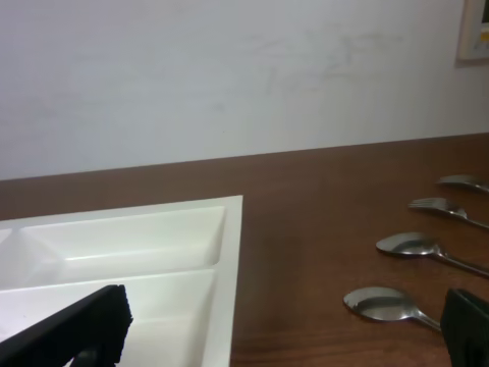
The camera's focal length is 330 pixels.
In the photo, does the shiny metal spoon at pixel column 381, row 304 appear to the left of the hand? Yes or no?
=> no
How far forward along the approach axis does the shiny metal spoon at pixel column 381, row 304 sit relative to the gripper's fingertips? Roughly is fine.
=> Roughly 16 centimetres.
